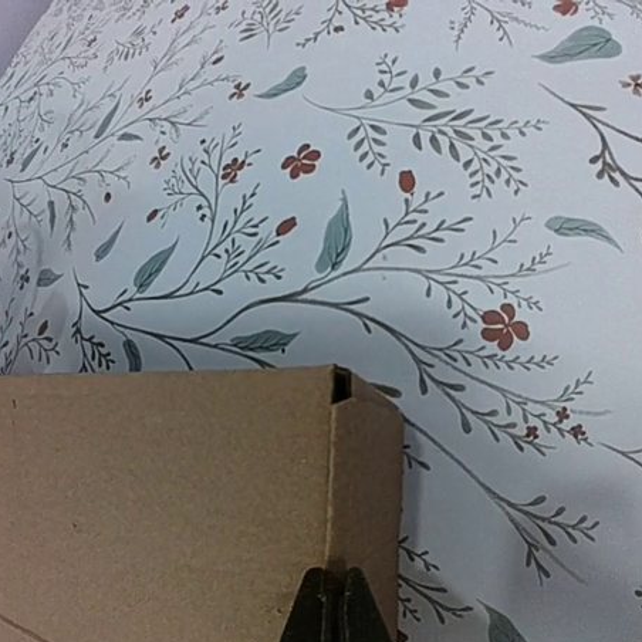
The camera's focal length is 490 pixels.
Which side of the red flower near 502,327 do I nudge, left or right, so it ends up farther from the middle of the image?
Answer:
left
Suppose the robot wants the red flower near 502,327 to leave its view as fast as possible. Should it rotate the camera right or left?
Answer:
left
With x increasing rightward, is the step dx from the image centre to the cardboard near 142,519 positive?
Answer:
no
